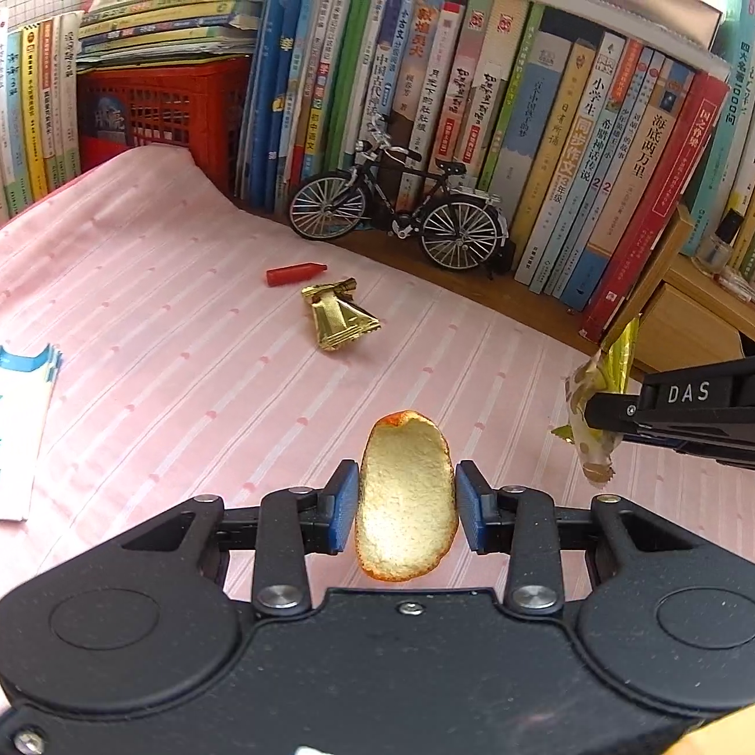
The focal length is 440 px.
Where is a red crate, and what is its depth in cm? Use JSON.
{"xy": [164, 117], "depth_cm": 31.9}
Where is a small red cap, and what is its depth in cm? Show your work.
Position in the image: (295, 273)
Edges: (265, 279), (327, 268)
Span in pixels = √((327 - 265)² + (279 - 268)²) = 63 px
Physical span ≈ 4.7 cm
Distance = focal length · physical span / span in pixels = 440 · 4.7 / 63 = 32.8 cm
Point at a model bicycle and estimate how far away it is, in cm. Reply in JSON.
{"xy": [402, 204], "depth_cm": 36.0}
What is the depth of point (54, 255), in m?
0.258
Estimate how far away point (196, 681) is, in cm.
4.0
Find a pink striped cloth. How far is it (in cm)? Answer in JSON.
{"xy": [181, 360], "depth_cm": 24.4}
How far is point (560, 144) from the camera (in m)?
0.293
